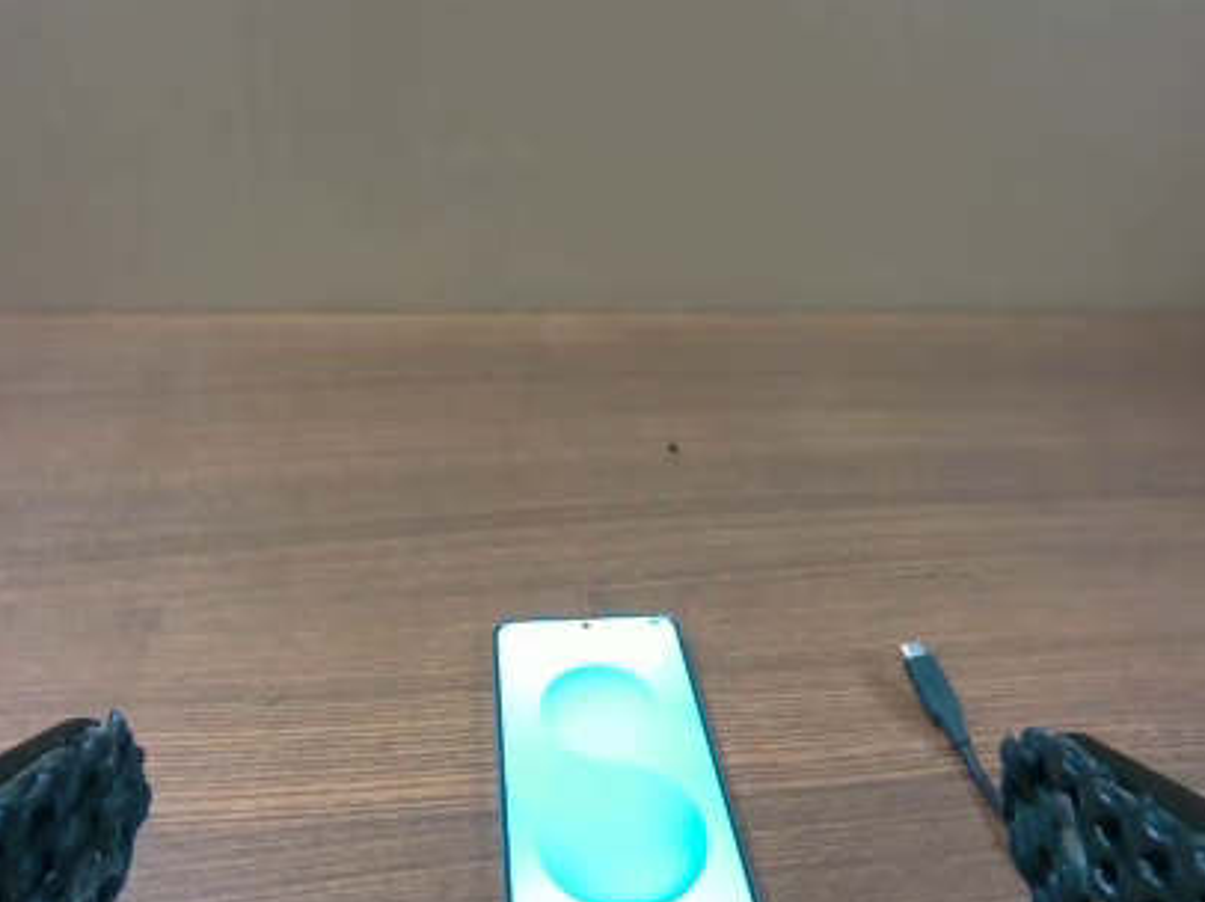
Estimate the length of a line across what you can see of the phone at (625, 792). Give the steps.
True size ≈ 6.7 cm
Edge pixels: (501, 798), (721, 788)
Apparent size = sqrt((721 - 501)^2 + (798 - 788)^2) = 220 px
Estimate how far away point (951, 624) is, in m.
0.380
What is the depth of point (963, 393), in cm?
55.7
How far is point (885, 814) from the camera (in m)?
0.299
